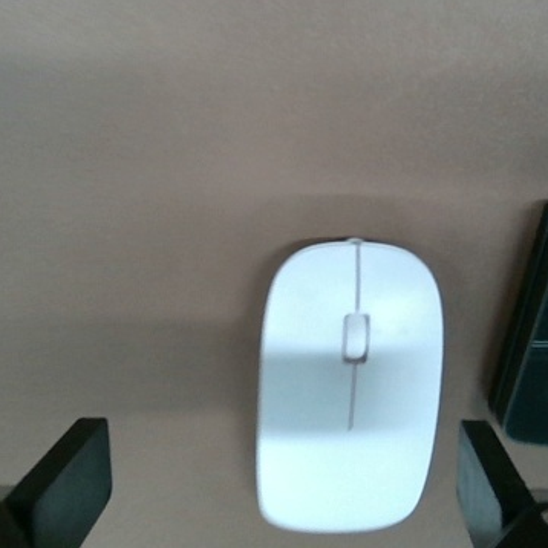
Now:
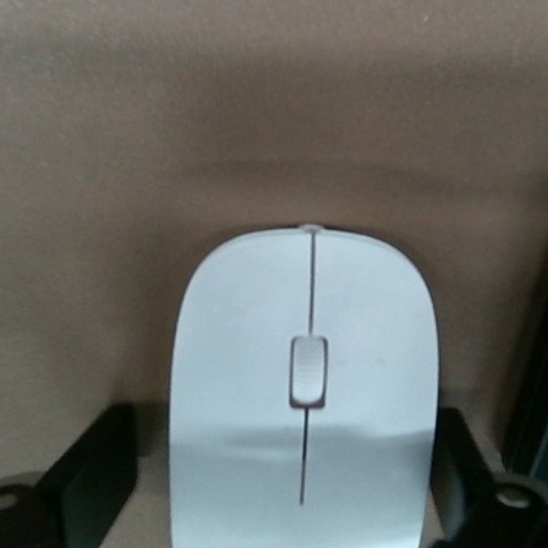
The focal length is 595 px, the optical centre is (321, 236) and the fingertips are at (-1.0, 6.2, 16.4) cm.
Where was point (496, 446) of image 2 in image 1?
[484, 394]
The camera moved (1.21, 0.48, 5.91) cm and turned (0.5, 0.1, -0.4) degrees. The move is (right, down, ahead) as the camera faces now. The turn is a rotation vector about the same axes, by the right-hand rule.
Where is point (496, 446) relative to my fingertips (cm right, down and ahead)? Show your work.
In image 1: (484, 394)
Lens distortion: small
Corrected for the turn = (484, 394) rotated by (-0.5, -0.1, 0.4) degrees = (482, 401)
Parallax in y = 401 - 446 = -45 px
Pixels from centre = 401 - 236 = 165 px
Depth = (focal length × move down - pixels from centre × move ahead) / parallax = (595 × 0.48 - 165 × 5.91) / (-45) = (285.6 - 975.15) / (-45) = -689.55 / (-45) = 15.3 cm
Right of the camera = (x - centre x) × depth / focal length = (496 - 321) × 15.3 / 595 = 4.5 cm
Down from the camera = (y - centre y) × depth / focal length = (446 - 236) × 15.3 / 595 = 5.4 cm
Offset = (right, down, depth) - fingertips = (4.5, 5.4, 15.3) - (-1.0, 6.2, 16.4) = (5.5, -0.8, -1.1) cm
Would the fingertips close on that exact spot? no
